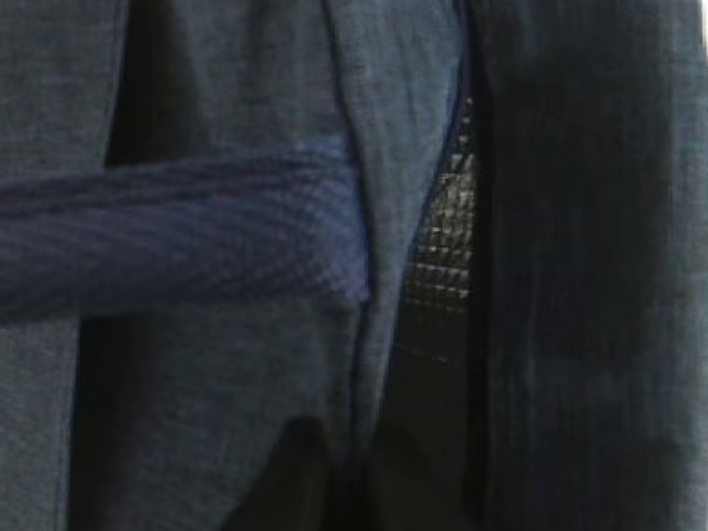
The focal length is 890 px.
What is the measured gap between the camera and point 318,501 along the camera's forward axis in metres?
0.094

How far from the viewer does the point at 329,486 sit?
10.3 centimetres

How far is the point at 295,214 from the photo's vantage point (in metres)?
0.108

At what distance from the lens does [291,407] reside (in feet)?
0.398

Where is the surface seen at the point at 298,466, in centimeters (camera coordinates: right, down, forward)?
(-0.6, 2.3, 10.1)

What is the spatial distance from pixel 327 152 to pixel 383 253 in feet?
0.047

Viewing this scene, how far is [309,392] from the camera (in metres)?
0.119

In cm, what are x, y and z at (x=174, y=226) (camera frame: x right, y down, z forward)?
(-2.2, -0.5, 10.7)

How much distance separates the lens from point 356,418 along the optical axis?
0.372 ft

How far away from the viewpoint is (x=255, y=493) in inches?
3.73

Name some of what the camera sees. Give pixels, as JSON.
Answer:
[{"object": "padded handle", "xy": [60, 257]}, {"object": "bag", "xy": [203, 64]}]

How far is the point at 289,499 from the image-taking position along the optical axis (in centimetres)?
9.3
